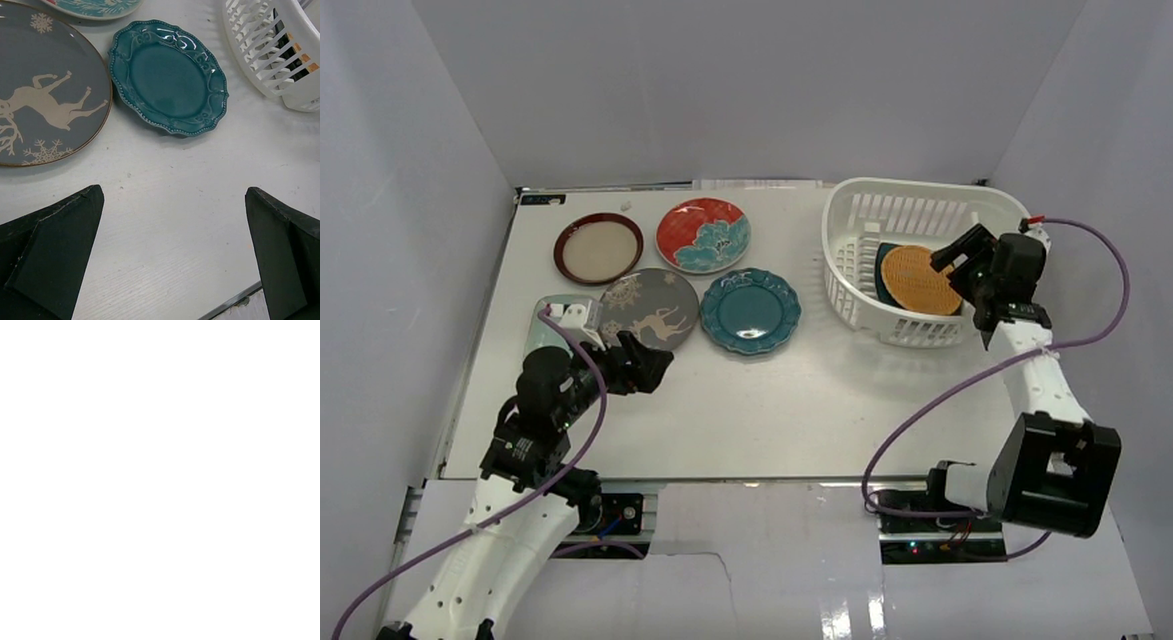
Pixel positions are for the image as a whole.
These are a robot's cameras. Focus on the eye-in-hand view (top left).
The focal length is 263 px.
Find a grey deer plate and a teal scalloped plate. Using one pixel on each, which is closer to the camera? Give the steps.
Grey deer plate: pixel (28, 107), depth ≈ 30.6 cm
Teal scalloped plate: pixel (169, 76), depth ≈ 42.4 cm
Comparison: 30.6 < 42.4
Answer: grey deer plate
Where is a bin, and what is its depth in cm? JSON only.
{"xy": [287, 67], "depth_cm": 46.6}
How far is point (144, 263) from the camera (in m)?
0.321
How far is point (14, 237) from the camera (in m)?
0.076
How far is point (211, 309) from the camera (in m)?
0.342
